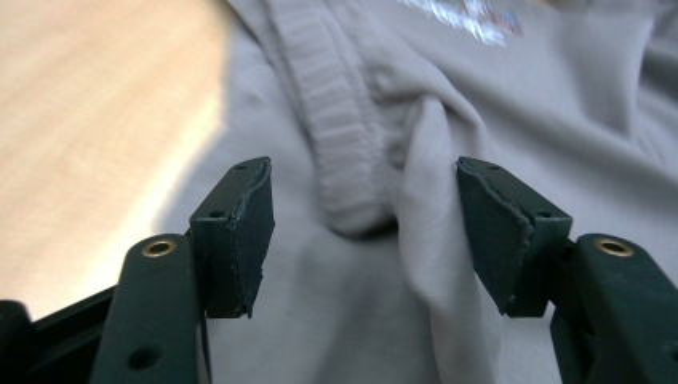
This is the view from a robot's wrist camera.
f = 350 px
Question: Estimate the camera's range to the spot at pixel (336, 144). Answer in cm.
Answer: 17.1

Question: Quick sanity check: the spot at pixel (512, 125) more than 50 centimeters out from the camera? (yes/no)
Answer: No.

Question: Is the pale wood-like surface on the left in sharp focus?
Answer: No, the surface on the left looks blurry.

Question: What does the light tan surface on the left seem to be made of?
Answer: It seems to be made of wood or a wood-look material.

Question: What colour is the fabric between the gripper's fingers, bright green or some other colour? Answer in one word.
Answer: Grey

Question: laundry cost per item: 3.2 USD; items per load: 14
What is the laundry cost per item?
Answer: The laundry cost is 3.2 USD per item.

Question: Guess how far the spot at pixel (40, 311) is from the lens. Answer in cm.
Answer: 13.0

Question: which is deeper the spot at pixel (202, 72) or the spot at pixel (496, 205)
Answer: spot at pixel (202, 72)

